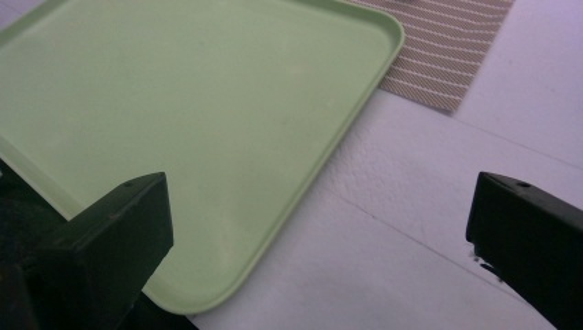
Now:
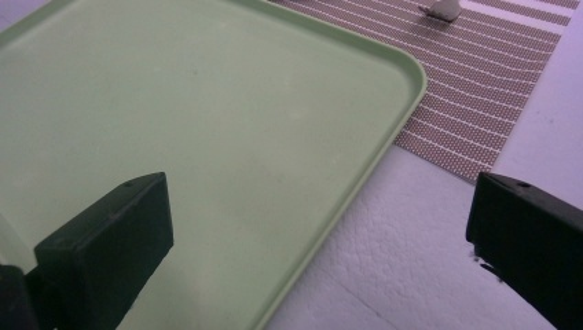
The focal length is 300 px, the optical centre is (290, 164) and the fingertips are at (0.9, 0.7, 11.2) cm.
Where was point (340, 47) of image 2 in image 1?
[329, 15]
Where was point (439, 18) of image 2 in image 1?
out of view
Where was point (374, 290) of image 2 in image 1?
[370, 200]
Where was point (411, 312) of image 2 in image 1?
[401, 213]
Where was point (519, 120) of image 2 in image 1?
[483, 62]
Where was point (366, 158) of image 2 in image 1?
[355, 101]
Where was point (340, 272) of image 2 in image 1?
[340, 189]
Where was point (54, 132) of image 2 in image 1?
[78, 101]
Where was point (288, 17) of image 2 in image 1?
out of view
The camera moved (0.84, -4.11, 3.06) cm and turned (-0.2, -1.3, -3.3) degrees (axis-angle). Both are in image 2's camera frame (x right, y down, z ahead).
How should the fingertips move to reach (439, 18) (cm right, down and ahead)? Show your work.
In image 1: out of view, so can't triangulate
Depth by eye ≈ 24.7 cm
Right of the camera ≈ 12.3 cm
Down from the camera ≈ -12.2 cm
From the fingertips = (right, down, depth) - fingertips = (12.3, -12.2, 24.7) - (0.9, 0.7, 11.2) = (11.4, -12.9, 13.5) cm
Would the fingertips close on that exact spot? no
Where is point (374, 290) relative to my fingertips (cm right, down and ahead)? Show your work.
In image 1: (370, 200)
Lens distortion: small
With the camera's turn undone = (370, 200) rotated by (0.2, 1.3, 3.3) degrees = (375, 204)
Shift in y = 204 - 290 = -86 px
Pixels from centre = 204 - 164 = 40 px
Depth = (focal length × move down - pixels from centre × move ahead) / shift = (300 × (-4.11) - 40 × 3.06) / (-86) = (-1233 - 122.4) / (-86) = -1355.4 / (-86) = 15.8 cm
Right of the camera = (x - centre x) × depth / focal length = (374 - 290) × 15.8 / 300 = 4.4 cm
Down from the camera = (y - centre y) × depth / focal length = (290 - 164) × 15.8 / 300 = 6.6 cm
From the fingertips = (right, down, depth) - fingertips = (4.4, 6.6, 15.8) - (0.9, 0.7, 11.2) = (3.5, 5.9, 4.6) cm
Would the fingertips close on that exact spot? no
